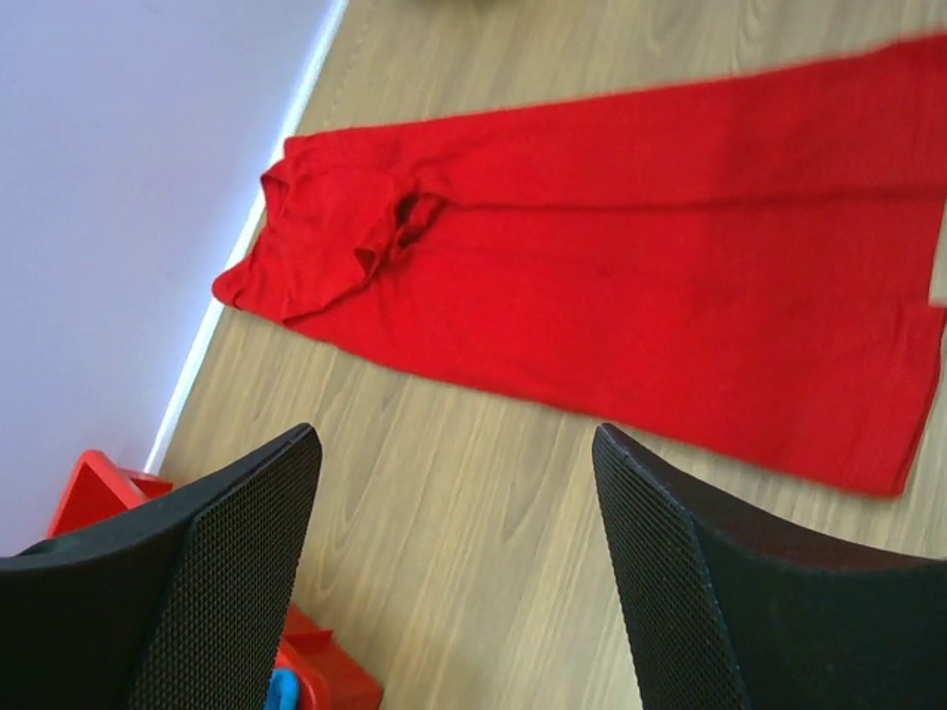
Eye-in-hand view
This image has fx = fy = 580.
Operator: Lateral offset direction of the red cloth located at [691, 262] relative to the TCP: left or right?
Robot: right
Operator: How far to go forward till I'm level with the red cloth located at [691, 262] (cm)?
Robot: 19.8 cm
